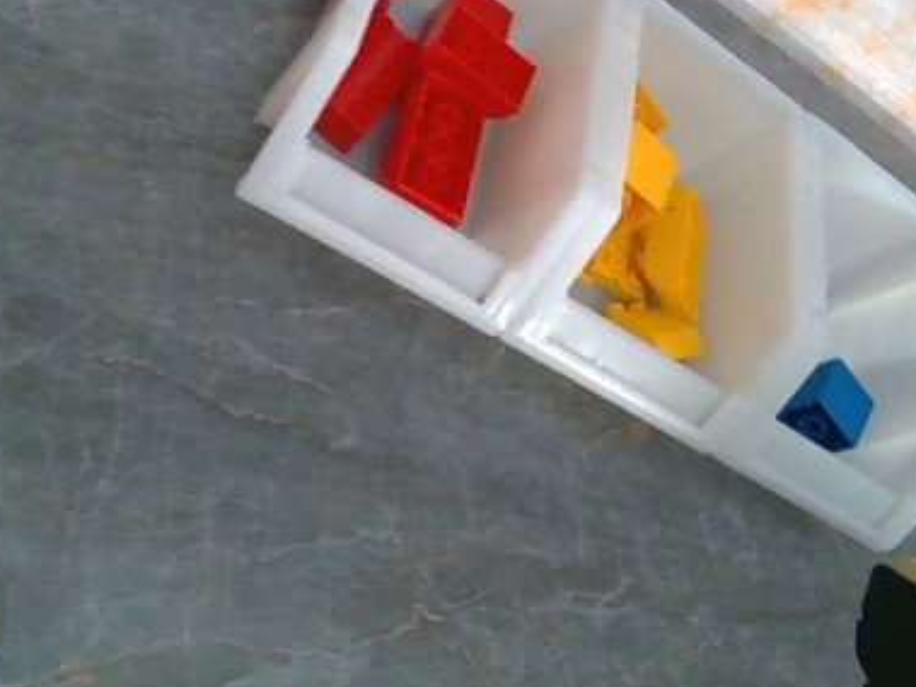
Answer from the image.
To be horizontally centred in the photo, the yellow brick at 675,337 would need to move left.
Horizontal centring requires the yellow lego at 675,235 to move toward the left.
